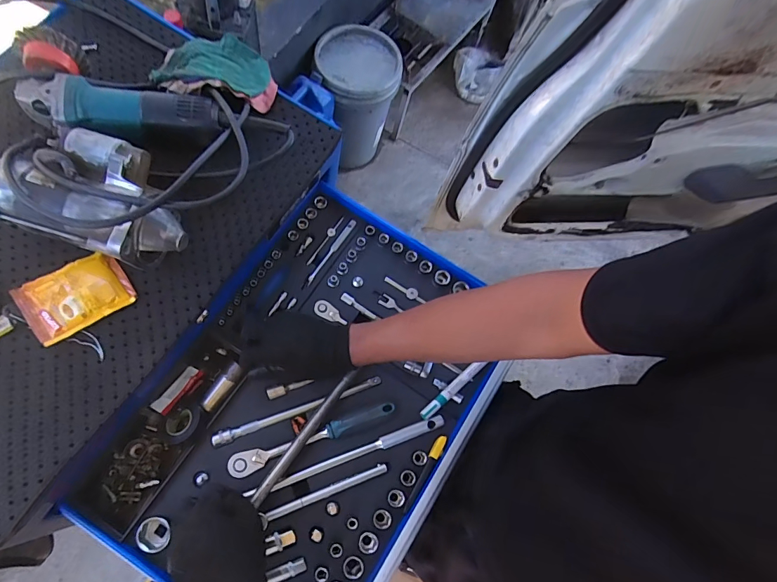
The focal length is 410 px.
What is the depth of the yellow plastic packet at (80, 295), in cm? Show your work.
Edges: (25, 322), (124, 272)
Real size ≈ 13.8 cm
Size in the image = √((124 − 25)² + (322 − 272)²) = 111 px
Distance = focal length × real size ÷ size in the image = 410 × 13.8 ÷ 111 = 51.0 cm
